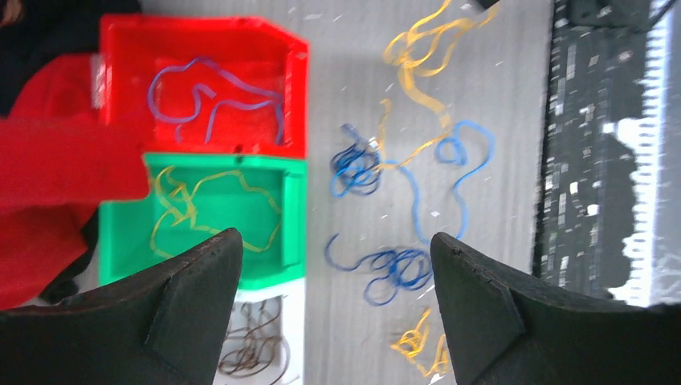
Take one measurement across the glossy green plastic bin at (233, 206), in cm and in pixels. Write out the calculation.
Real size ≈ 18.5 cm
Opposite edges: (99, 219), (305, 224)
Apparent size = √((305 - 99)² + (224 - 219)²) = 206 px
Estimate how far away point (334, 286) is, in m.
0.392
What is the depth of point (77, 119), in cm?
35.0
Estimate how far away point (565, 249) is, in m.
0.396
